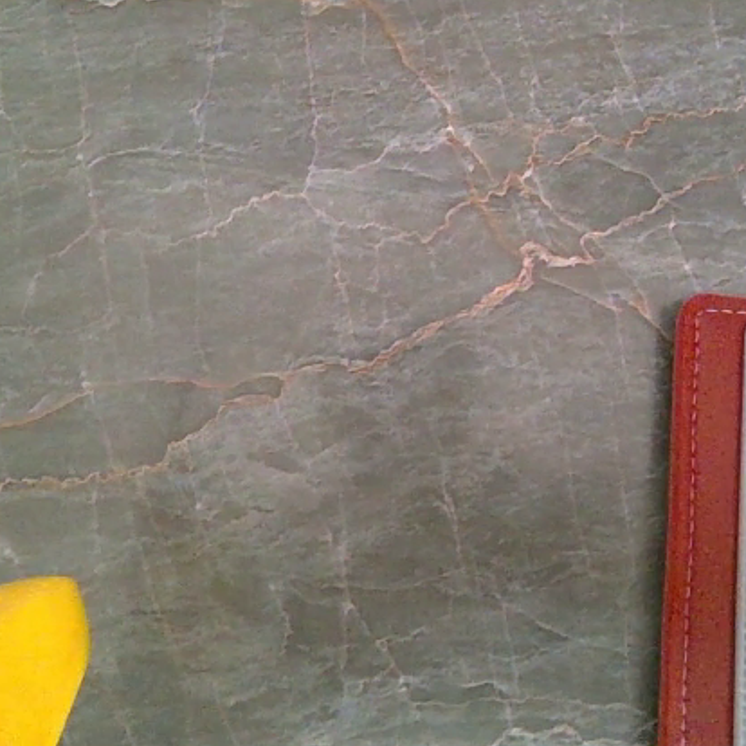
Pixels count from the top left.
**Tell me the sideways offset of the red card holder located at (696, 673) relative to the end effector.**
5.0 centimetres to the right

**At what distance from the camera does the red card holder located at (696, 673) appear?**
~13.2 centimetres

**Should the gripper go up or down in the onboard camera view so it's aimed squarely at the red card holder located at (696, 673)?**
down

